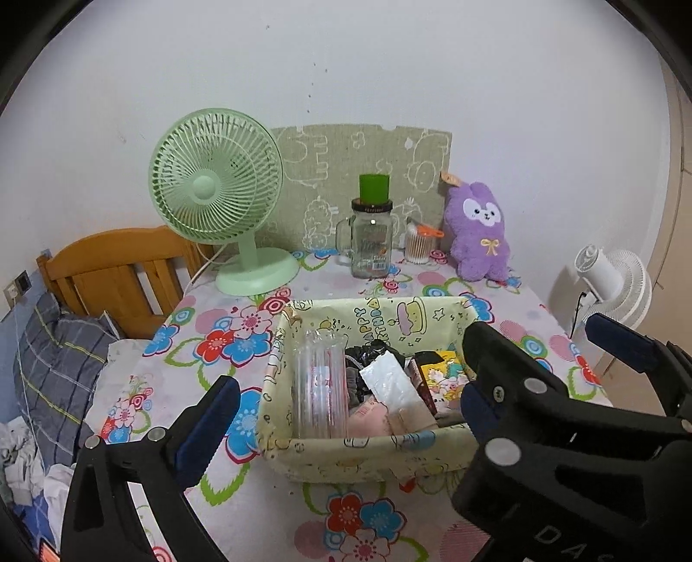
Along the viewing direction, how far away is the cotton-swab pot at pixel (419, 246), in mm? 524 millimeters
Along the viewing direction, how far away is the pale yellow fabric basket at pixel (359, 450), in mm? 143 millimeters
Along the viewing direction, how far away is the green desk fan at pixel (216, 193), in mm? 309 millimeters
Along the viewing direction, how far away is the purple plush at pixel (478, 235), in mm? 462 millimeters
